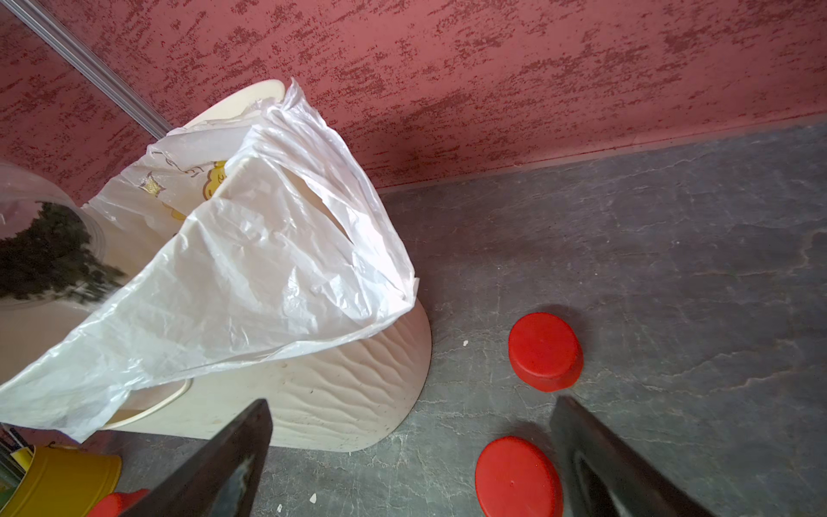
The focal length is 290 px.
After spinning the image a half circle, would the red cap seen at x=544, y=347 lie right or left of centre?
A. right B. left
B.
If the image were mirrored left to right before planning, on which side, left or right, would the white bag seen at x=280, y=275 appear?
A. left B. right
B.
